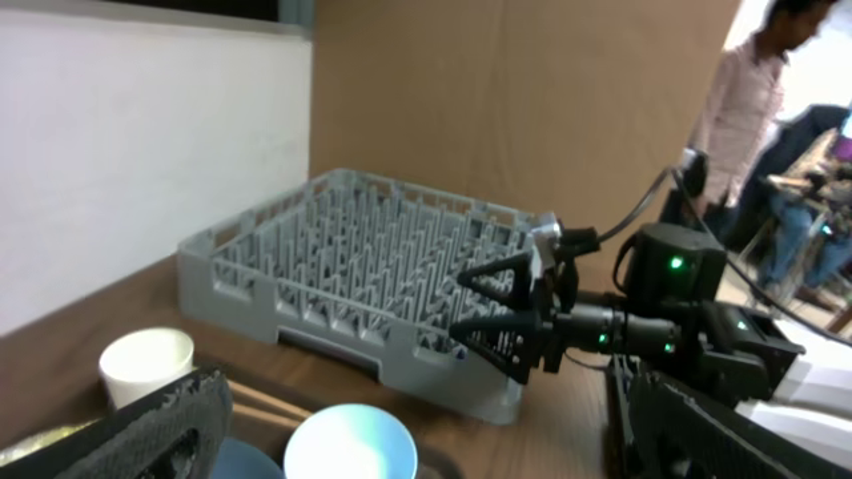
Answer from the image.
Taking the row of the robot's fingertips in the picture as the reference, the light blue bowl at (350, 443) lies below it.
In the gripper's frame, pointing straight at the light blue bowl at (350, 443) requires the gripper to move down.
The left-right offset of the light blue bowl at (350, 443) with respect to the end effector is 8.2 centimeters left.
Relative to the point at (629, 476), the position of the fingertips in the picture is higher.
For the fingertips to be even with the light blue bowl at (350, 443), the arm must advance 24.0 centimeters.
